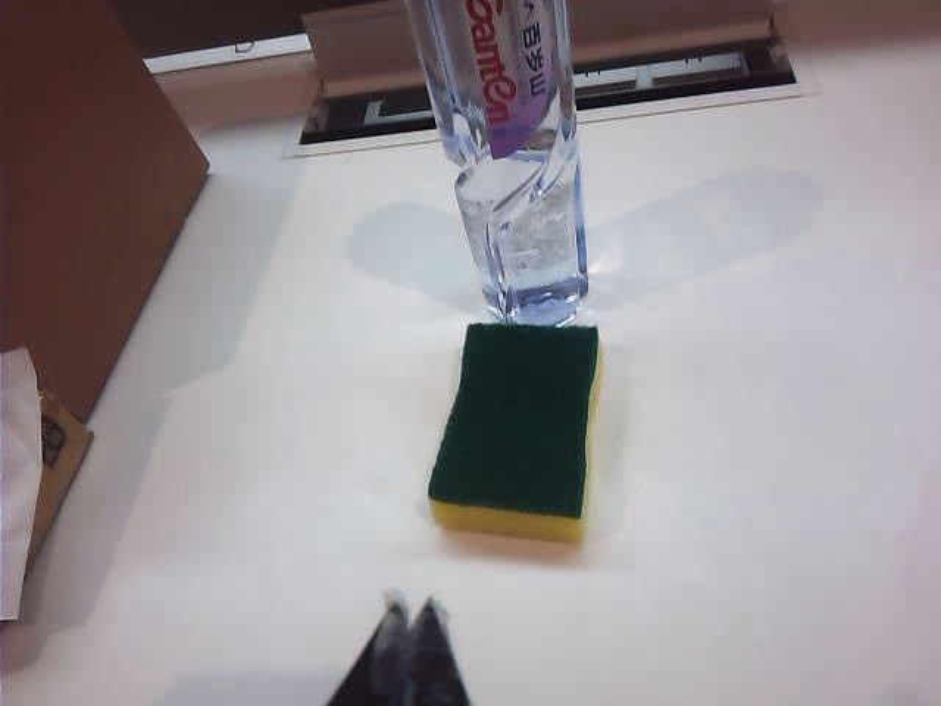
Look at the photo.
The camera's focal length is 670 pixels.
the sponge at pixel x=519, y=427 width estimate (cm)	6.7
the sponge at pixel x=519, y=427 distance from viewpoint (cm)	31.2
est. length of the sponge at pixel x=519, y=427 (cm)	10.4
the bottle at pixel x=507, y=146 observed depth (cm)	27.9
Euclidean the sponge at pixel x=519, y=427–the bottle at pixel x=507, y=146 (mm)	125
